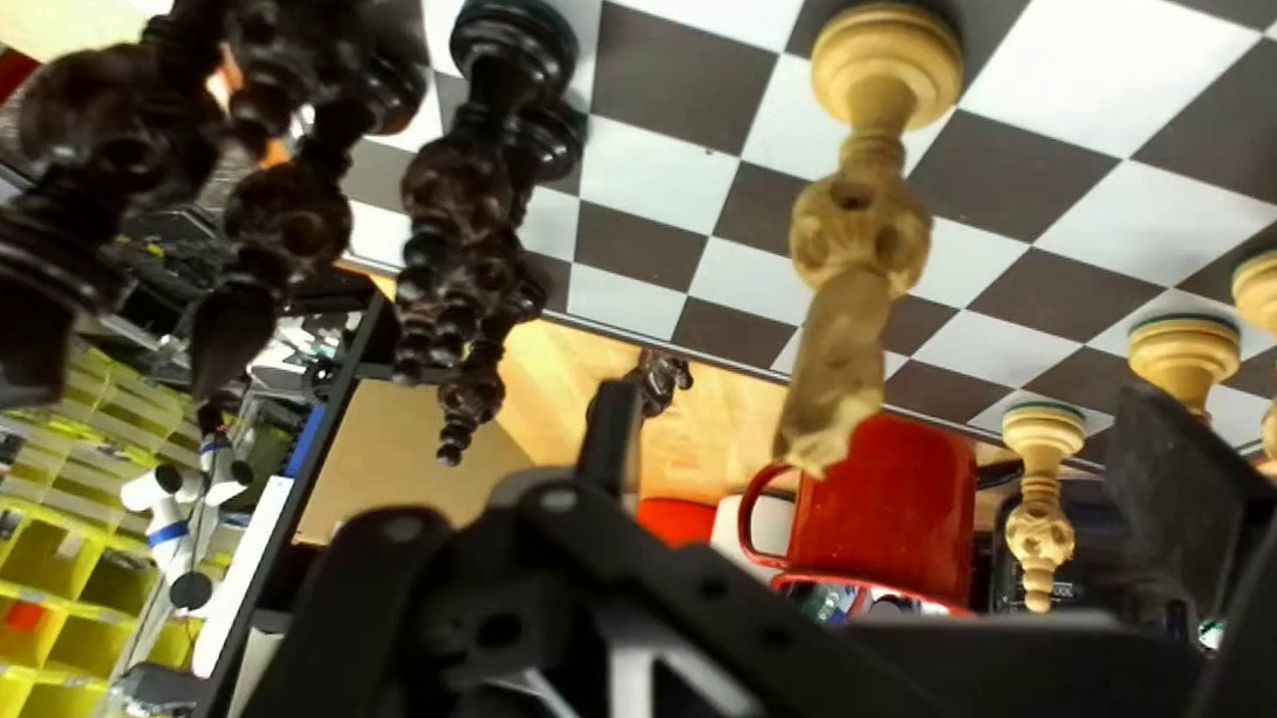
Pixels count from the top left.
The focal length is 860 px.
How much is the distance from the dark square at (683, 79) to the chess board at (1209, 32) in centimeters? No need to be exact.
Somewhere around 10 cm.
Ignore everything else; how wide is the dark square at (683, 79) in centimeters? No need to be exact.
Around 4 cm across.
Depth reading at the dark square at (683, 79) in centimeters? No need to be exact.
The camera is 19 cm from the dark square at (683, 79).
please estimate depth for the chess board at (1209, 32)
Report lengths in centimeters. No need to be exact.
Somewhere near 15 cm.
